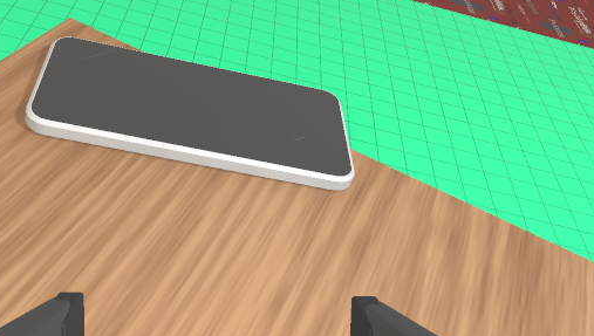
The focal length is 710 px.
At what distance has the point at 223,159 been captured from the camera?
0.295 m

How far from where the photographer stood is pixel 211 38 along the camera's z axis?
0.382 metres

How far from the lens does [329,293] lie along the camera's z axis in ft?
0.873

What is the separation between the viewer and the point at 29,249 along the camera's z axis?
23.7 centimetres

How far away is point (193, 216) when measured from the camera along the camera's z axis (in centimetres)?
27.4

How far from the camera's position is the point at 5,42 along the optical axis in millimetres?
323

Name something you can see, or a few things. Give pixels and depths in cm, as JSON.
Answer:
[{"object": "phone", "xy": [191, 114], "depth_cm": 30.9}]
